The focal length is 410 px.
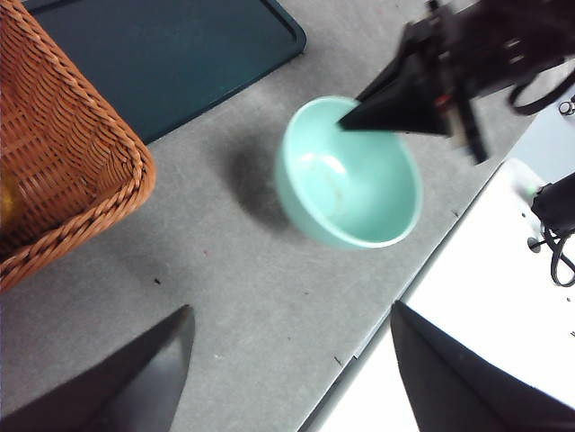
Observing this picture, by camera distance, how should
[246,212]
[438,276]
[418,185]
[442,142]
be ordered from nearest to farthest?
1. [418,185]
2. [246,212]
3. [438,276]
4. [442,142]

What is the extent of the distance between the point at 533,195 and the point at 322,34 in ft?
1.065

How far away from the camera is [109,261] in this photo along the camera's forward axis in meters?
0.302

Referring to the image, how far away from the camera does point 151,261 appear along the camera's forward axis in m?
0.313

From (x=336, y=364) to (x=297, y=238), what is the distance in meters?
0.111

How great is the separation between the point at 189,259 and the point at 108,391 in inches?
9.92

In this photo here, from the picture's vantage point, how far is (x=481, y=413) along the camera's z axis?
7.3cm

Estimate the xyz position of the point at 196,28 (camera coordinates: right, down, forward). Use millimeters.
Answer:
(-99, -191, 415)

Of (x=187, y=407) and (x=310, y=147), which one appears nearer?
(x=187, y=407)

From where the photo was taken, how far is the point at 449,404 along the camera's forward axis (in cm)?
8.5

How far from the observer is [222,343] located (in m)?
0.310

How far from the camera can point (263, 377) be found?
31.1 centimetres

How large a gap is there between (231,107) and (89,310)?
0.219 m

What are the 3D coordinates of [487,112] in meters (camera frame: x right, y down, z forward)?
(0.257, -0.140, 0.547)

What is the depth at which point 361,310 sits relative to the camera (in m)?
0.363

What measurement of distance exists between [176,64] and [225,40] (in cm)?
6.4

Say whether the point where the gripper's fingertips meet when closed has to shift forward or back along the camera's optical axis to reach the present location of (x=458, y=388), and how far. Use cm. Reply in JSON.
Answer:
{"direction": "back", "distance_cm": 4.3}

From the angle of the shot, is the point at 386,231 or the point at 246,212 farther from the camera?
the point at 246,212

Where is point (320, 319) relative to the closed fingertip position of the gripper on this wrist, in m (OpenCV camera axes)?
(0.021, 0.057, 0.222)

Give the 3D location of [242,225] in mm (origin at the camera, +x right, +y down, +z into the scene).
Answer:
(-45, 8, 352)

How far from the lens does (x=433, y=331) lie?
0.100 m

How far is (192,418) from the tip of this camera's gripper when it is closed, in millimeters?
207

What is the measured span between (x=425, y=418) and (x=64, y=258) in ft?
0.905

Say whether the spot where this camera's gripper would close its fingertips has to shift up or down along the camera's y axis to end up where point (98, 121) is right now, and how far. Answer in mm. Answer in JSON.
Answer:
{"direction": "up", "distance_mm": 95}

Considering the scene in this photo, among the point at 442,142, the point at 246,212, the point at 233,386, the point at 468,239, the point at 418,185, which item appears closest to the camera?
the point at 233,386

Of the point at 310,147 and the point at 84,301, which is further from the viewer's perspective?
the point at 310,147

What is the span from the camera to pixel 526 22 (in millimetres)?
249
